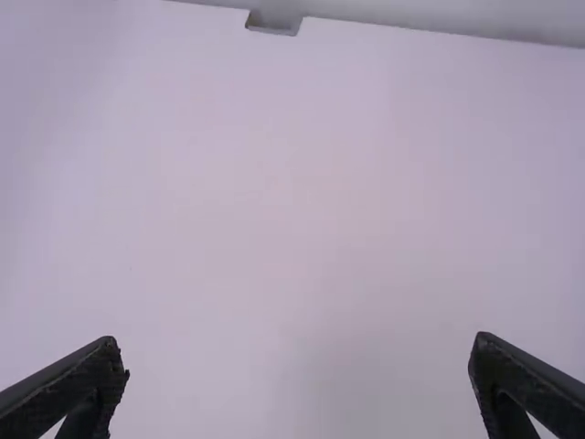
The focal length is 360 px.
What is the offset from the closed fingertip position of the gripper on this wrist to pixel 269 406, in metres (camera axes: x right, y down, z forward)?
(-0.020, 0.110, 0.187)

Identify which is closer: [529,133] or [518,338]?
[518,338]

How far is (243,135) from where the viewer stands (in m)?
0.366

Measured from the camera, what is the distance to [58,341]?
316 millimetres

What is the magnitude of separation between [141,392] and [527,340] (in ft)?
1.032

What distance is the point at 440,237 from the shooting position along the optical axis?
312 mm

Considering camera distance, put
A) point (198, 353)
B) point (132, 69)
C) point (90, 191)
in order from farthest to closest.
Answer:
point (132, 69), point (90, 191), point (198, 353)

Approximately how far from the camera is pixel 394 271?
307mm

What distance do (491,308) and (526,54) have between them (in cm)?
26.6

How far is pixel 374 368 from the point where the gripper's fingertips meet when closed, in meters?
0.214

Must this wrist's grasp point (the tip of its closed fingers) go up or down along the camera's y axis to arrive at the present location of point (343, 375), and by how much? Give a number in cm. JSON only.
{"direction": "down", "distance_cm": 8.6}

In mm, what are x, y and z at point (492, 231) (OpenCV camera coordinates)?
(172, 7, 309)

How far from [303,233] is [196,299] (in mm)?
111

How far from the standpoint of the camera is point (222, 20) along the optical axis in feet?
1.390

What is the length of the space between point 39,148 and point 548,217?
0.512 meters

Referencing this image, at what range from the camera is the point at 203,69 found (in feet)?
1.315

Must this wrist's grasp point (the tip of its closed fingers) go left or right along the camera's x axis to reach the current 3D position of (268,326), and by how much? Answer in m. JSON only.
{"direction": "left", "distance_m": 0.022}

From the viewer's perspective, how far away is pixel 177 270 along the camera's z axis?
32.7 centimetres

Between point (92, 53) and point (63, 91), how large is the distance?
0.060 meters

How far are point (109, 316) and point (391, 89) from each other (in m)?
0.350

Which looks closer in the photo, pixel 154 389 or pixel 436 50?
pixel 154 389

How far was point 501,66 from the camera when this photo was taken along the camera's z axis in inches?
14.30

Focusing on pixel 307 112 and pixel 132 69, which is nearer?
pixel 307 112

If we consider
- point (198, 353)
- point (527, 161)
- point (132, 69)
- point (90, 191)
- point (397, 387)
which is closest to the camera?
point (397, 387)

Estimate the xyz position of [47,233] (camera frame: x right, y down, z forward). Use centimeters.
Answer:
(-24.5, 1.0, 35.3)

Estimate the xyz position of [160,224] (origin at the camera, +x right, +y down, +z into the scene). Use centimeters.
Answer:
(-12.8, 0.1, 34.3)

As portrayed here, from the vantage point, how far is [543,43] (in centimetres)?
38.6
